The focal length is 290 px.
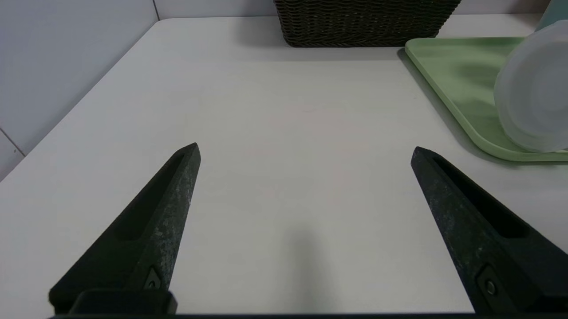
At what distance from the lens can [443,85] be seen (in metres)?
0.35

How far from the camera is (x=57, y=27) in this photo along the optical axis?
314 millimetres

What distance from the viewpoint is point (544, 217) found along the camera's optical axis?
0.21 metres

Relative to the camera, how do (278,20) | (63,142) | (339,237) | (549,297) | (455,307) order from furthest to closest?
(278,20) > (63,142) > (339,237) > (455,307) > (549,297)

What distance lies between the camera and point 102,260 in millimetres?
67

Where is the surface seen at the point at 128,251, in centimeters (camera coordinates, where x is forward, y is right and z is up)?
(6.9, -3.8, -2.2)

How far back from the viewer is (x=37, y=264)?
0.616 feet

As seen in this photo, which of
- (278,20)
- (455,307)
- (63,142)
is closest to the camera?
(455,307)

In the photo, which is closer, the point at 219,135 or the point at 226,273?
the point at 226,273

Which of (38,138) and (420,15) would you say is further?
(420,15)

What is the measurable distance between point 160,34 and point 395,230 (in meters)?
0.50

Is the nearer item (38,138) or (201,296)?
(201,296)

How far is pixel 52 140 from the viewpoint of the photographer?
0.28 metres

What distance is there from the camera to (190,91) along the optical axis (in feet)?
1.15

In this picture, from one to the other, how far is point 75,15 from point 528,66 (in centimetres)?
48.4

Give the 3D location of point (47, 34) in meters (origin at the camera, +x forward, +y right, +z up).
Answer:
(0.300, -0.250, 0.135)

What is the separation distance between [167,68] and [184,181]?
351 mm

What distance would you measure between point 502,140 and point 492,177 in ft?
0.19

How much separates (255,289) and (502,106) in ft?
0.93

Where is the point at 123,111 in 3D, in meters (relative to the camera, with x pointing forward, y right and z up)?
(0.320, -0.180, 0.056)

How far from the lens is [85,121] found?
30.8cm

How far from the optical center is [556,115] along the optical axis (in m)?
0.23

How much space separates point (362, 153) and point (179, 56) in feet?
1.06
